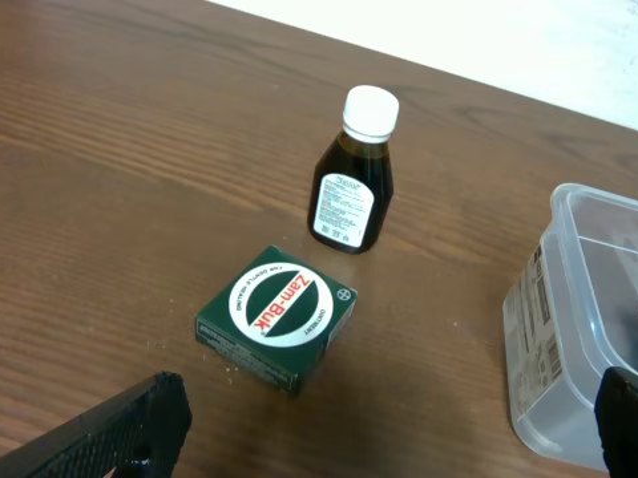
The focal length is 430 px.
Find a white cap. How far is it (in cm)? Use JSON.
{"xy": [371, 110], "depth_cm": 24.1}
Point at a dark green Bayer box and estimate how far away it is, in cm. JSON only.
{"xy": [270, 323], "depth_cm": 22.9}
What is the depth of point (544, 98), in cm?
58.3
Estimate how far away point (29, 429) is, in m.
0.19
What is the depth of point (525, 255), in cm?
35.4
